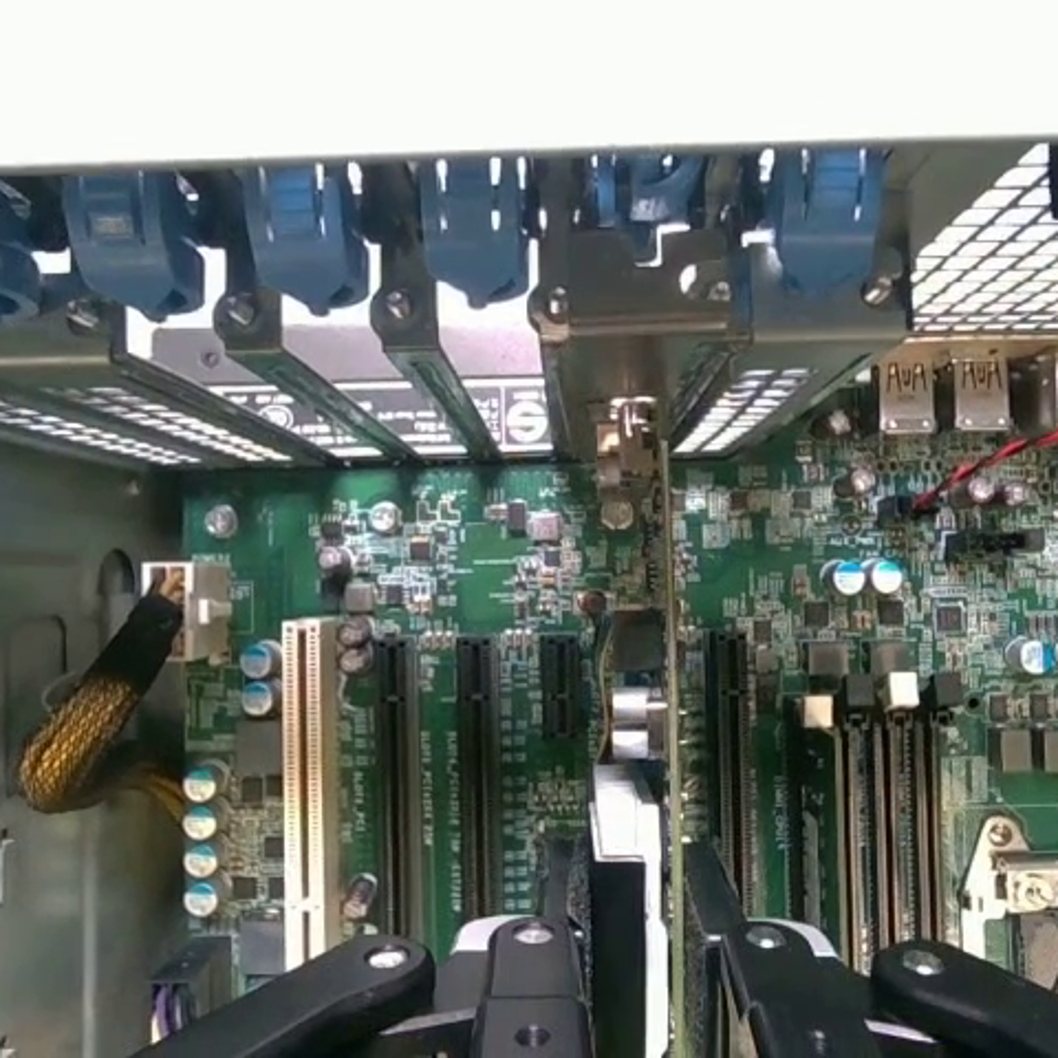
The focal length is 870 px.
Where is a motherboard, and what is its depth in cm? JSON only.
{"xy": [970, 721], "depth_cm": 21.6}
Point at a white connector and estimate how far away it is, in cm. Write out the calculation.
Position in the image: (201, 640)
Edge pixels: (186, 563), (186, 660)
Apparent span = 660 − 563 = 97 px
Physical span ≈ 2.2 cm
Distance = focal length × physical span ÷ apparent span = 870 × 2.2 ÷ 97 = 19.7 cm
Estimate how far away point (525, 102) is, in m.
0.069
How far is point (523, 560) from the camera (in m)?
0.219
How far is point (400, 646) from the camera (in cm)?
21.5
